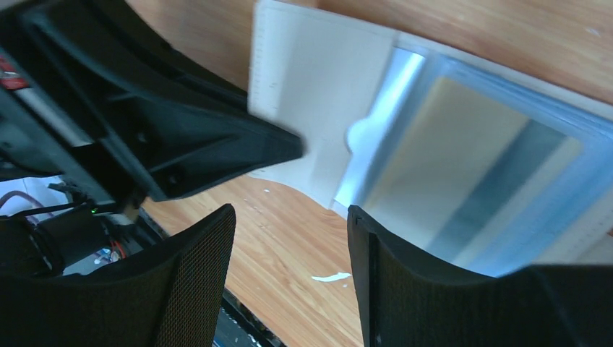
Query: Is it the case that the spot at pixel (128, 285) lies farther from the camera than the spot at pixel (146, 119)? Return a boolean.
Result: false
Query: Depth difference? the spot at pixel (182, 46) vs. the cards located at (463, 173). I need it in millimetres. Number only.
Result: 76
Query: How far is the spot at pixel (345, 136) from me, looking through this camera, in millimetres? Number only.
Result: 160
